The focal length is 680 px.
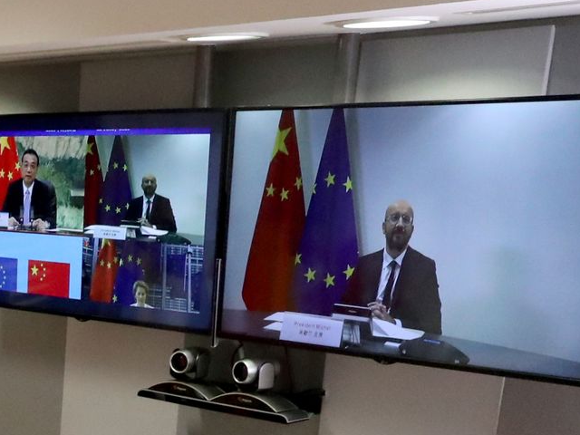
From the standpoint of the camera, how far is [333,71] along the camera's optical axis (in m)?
2.45

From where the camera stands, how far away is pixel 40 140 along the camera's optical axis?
111 inches

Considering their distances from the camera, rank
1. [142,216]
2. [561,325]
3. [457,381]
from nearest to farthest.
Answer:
[561,325]
[457,381]
[142,216]

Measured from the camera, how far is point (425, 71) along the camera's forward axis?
2248 millimetres

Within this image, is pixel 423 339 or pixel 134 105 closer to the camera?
pixel 423 339

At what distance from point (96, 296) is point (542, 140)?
1.75 m

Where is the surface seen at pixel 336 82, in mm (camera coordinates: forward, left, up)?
(2354, -162, 470)

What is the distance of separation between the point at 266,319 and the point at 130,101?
4.09 feet

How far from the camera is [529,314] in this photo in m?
1.88

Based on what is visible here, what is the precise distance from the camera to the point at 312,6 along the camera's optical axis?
2.00 meters

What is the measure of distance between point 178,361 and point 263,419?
46 centimetres

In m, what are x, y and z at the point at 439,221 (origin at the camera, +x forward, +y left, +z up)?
(2.01, -0.44, -0.01)

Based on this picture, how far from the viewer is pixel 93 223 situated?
2693 mm

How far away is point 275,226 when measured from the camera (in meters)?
2.31

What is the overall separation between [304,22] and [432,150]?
1.84 ft

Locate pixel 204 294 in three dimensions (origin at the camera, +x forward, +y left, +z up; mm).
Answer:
(2452, 308, -276)

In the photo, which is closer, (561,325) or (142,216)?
(561,325)

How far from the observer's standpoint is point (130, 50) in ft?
9.07

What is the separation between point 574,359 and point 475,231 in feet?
1.43

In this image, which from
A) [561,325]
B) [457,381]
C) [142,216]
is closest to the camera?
[561,325]

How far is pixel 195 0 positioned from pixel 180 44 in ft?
1.43

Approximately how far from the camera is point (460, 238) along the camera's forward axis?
198cm
